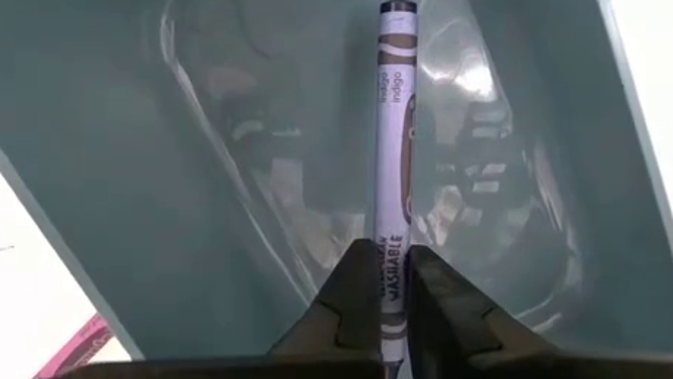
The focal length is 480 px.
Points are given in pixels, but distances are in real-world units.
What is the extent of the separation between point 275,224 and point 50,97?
6.3 cm

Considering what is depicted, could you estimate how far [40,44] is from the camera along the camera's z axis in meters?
0.085

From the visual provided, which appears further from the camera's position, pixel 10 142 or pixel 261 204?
pixel 261 204

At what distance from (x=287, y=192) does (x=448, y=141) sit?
4.6cm

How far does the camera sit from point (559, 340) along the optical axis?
0.449 feet

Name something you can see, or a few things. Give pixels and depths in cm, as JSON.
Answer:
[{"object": "dark teal-blue tray", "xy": [94, 111], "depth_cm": 9.6}]

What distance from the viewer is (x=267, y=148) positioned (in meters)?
0.127

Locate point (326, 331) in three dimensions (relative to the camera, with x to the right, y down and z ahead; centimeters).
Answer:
(-0.1, 1.9, 6.4)

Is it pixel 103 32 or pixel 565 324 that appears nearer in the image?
pixel 103 32

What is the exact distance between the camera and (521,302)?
0.451 feet

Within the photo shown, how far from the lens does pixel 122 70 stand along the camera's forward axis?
0.109 metres

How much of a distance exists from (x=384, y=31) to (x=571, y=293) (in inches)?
3.75

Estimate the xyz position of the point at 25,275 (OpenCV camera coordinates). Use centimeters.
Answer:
(-8.9, 2.5, 13.5)

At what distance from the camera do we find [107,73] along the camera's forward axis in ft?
0.338

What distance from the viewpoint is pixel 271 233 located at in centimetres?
13.2

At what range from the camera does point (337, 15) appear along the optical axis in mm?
119

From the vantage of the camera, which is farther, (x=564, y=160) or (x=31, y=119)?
(x=564, y=160)

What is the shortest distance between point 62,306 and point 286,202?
73 millimetres
